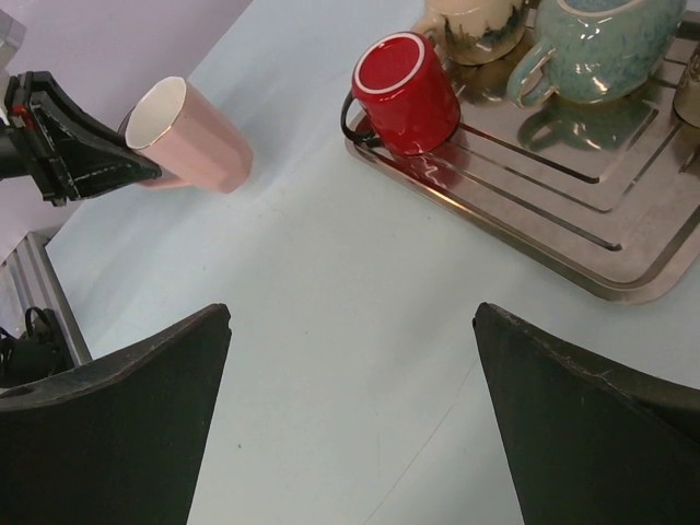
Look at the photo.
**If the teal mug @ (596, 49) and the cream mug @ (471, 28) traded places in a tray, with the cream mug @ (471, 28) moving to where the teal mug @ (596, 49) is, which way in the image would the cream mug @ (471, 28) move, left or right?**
Right

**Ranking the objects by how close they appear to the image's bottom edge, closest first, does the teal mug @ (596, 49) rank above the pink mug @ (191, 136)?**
No

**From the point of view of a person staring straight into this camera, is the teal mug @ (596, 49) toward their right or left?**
Left

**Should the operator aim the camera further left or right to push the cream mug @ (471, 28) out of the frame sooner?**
Left

